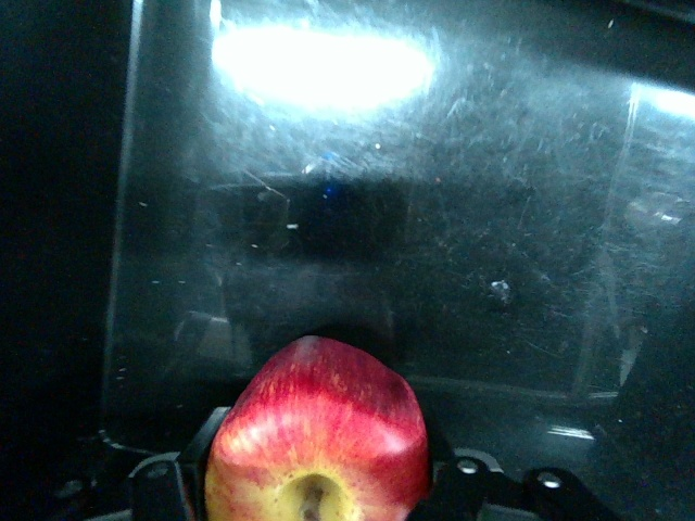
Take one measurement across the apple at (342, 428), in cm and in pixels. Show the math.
Real span ≈ 6.2 cm
Opposite edges: (219, 428), (425, 428)
Span in pixels = 425 - 219 = 206 px
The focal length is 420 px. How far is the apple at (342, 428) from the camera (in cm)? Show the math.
Depth = focal length × real span / span in pixels = 420 × 6.2 / 206 = 12.6 cm
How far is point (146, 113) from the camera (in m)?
0.147
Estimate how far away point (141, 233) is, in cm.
16.0
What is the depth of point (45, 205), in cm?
13.2
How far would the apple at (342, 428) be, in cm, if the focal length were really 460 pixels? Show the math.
Depth = focal length × real span / span in pixels = 460 × 6.2 / 206 = 13.8 cm
